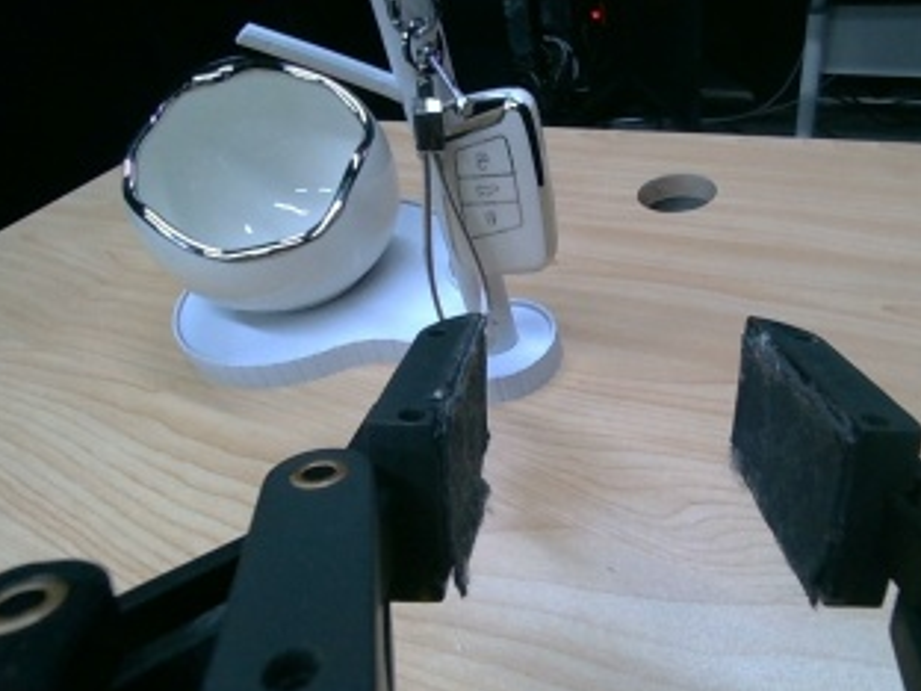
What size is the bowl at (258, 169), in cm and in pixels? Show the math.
True size ≈ 13.2 cm
Edges: (171, 94), (356, 280)
Size in the image = √((356 - 171)² + (280 - 94)²) = 262 px
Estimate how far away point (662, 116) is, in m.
1.937
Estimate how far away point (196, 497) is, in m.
0.280
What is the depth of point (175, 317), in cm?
36.8
